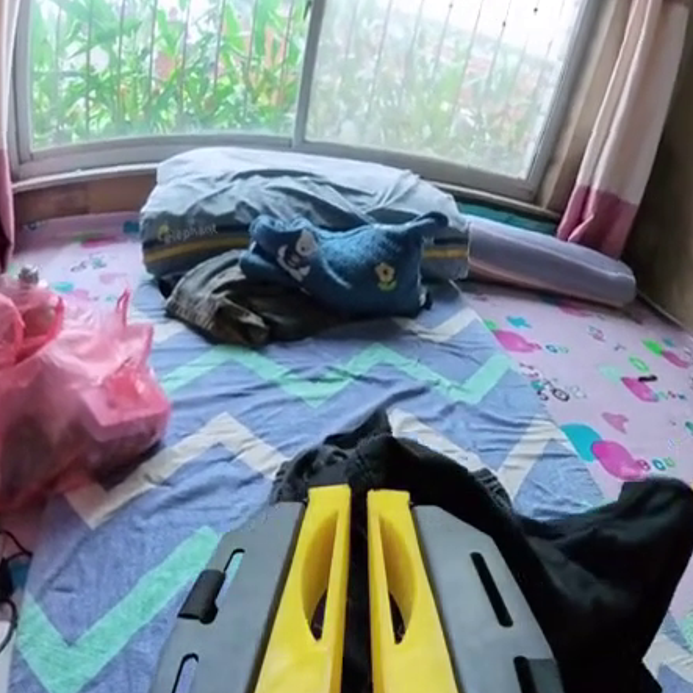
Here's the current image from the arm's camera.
How much farther away does the spot at <689, 180> sit than the spot at <665, 657> (feet)? Roughly is fine.
5 feet

From where the camera stands, is the spot at <420, 190> or the spot at <216, 207> closer?
the spot at <216, 207>

Give me the range from the camera to the spot at <438, 111>. I need it in feet. Roughly is fine.
6 feet

depth of the spot at <401, 265>
I need it in feet. Roughly is fine.
4 feet

